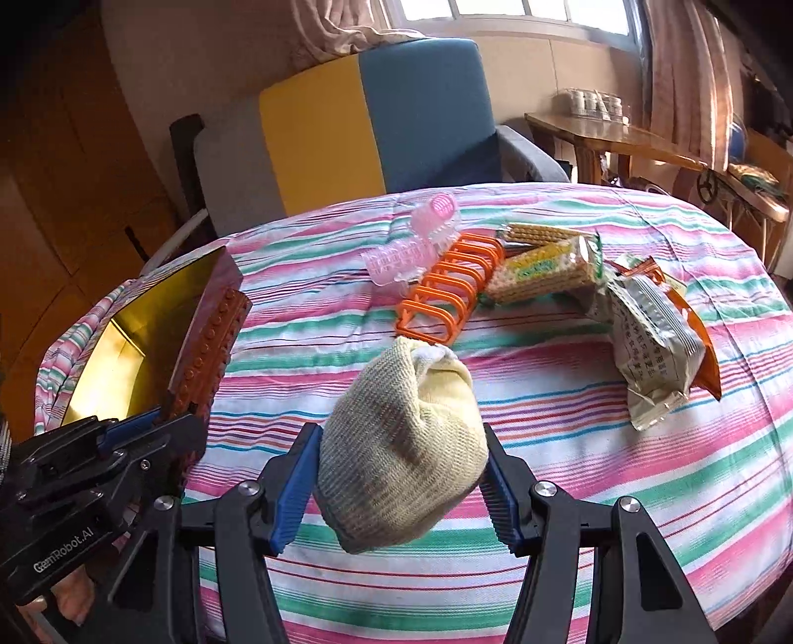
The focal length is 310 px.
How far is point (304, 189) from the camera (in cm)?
90.9
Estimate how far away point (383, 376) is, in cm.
9.6
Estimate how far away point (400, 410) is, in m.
0.087
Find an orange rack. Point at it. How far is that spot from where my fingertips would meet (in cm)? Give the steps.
Where the fingertips would meet: at (398, 432), depth ≈ 12.9 cm
Orange rack: at (461, 273), depth ≈ 24.2 cm
Ahead = object depth - fingertip depth = 24.2 - 12.9 = 11.3 cm
Right of the fingertips ≈ 5.3 cm
Down from the fingertips ≈ -9.8 cm
Distance = sqrt(ahead^2 + right^2 + down^2) = sqrt(11.3^2 + 5.3^2 + (-9.8)^2) = 15.9 cm
